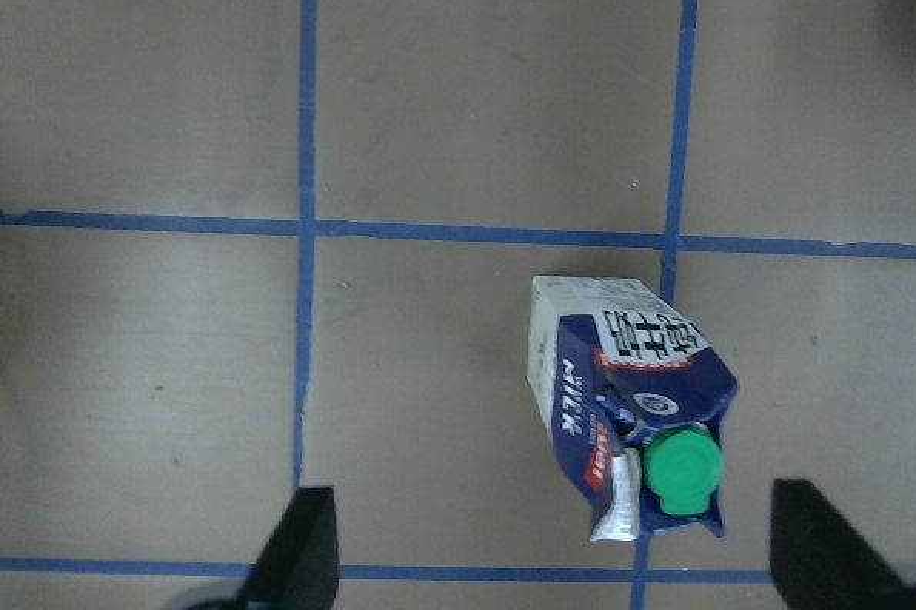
Q: Is the milk at (x=624, y=402) left or right of the gripper, and by how much? Measure in inches. Return JSON. Use signs: + is right.
A: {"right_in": 1.5}
